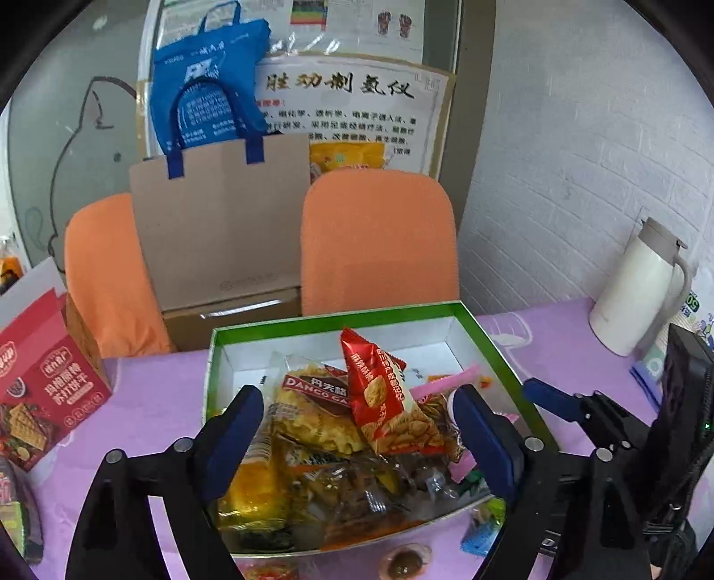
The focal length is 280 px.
Determine whether the point at 313,417 or the green-rimmed white box @ 464,312 is closer to the camera.
The point at 313,417.
What distance separates the paper bag @ 219,223 from the camera?
526 millimeters.
Which is at less depth: the point at 538,291 or the point at 317,440?
The point at 317,440.
From the camera, how far is the point at 426,191?
553 millimeters.
please estimate depth for the point at 584,409
140 millimeters.
In this picture, how far from the camera is the point at 310,293?
556 millimeters.
